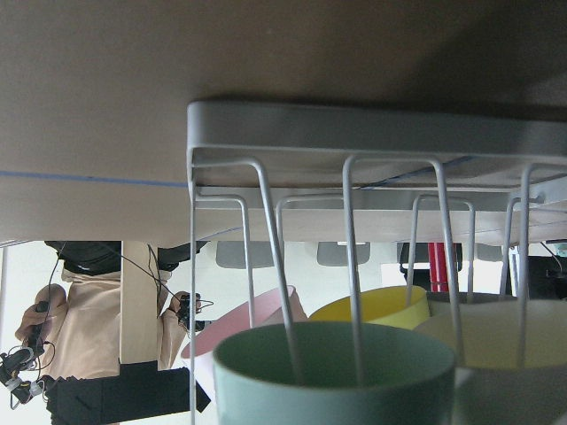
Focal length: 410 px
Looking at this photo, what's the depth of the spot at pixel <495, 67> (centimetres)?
11.6 cm
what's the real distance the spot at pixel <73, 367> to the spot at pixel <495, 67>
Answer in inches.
69.2 in
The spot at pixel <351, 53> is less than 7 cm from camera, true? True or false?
False
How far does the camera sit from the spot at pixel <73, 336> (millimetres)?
1550 mm
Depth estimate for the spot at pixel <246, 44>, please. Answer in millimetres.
100 mm
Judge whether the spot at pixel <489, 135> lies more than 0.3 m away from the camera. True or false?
False
